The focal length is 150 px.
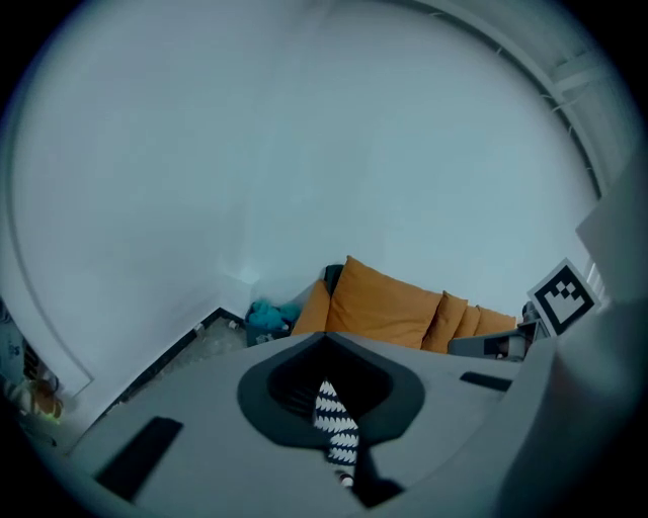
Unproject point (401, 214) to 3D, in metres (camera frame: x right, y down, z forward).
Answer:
(0.389, -0.213, 0.695)

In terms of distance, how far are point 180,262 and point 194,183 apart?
380 millimetres

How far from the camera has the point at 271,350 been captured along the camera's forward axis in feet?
0.255

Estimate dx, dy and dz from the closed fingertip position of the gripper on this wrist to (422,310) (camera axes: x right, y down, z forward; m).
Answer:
(0.459, 0.194, 0.511)

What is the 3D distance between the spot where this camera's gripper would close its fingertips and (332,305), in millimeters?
606

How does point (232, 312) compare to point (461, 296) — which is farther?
point (232, 312)

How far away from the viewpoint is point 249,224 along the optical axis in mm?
830

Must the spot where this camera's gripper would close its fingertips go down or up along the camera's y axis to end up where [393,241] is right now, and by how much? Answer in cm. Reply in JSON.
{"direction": "up", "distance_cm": 13.7}

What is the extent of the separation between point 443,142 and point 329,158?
602mm

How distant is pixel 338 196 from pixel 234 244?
0.664 meters

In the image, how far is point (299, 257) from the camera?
0.843 metres

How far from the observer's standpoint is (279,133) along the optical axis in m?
0.652

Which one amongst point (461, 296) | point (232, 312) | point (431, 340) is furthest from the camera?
point (232, 312)

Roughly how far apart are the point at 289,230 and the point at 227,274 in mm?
499

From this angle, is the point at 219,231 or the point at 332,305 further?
the point at 219,231

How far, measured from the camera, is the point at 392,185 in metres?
0.662

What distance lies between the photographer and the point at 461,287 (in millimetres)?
722

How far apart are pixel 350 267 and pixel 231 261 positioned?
73.4cm

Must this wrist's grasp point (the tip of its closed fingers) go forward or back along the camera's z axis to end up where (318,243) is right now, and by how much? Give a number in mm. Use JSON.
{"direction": "forward", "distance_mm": 694}

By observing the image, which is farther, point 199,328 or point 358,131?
point 199,328

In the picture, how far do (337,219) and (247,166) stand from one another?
1.911 feet

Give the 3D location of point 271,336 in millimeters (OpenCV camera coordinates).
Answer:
(-278, 429, 750)

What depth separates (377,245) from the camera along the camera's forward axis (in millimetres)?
756

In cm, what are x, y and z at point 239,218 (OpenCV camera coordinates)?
(-48.3, -23.0, 80.2)

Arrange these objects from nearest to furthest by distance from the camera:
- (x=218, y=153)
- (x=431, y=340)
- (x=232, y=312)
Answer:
(x=218, y=153), (x=431, y=340), (x=232, y=312)

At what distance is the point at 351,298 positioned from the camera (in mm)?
656

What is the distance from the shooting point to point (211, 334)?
80.8cm
